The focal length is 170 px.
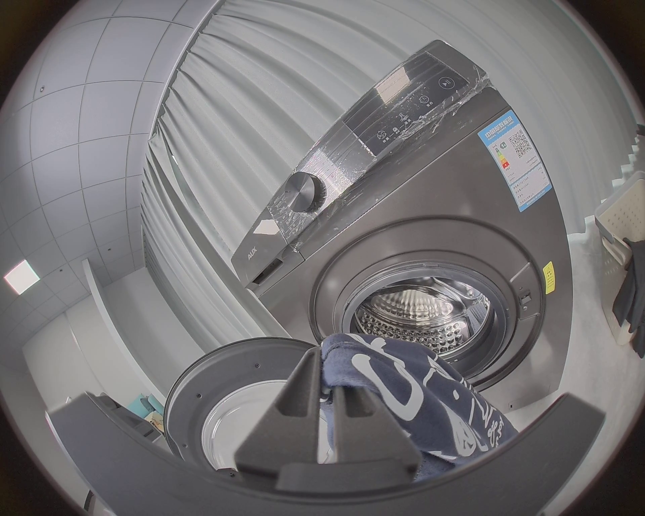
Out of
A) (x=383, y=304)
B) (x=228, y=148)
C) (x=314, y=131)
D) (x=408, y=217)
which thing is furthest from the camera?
(x=228, y=148)

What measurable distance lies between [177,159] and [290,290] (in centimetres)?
176.2

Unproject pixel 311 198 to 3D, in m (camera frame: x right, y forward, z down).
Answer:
(-0.017, 0.237, -0.082)

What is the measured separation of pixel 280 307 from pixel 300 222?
0.231 metres

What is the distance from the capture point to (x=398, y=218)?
0.718 feet

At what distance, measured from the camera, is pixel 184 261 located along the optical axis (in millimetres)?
1537

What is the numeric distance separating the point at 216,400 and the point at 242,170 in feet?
3.646

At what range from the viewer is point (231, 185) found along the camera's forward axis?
1021mm

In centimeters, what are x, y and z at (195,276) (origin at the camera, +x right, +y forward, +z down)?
(-130.9, 153.2, 19.6)

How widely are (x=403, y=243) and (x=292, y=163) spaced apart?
785mm

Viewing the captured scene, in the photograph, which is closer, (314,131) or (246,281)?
(246,281)

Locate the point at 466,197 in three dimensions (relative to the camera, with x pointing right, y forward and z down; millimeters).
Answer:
(175, 170, -73)

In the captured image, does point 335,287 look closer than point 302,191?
No

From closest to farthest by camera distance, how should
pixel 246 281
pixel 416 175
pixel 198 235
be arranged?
pixel 416 175 < pixel 246 281 < pixel 198 235

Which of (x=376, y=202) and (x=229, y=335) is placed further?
(x=229, y=335)

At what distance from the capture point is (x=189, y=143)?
1035mm

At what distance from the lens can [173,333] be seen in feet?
8.144

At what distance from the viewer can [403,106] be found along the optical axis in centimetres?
15.4

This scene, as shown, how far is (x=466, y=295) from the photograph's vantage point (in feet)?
1.563

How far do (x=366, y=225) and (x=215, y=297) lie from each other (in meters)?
1.695

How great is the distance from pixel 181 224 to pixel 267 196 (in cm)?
99.2

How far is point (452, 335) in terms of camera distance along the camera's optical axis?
0.461 metres

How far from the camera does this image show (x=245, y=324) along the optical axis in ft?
4.563
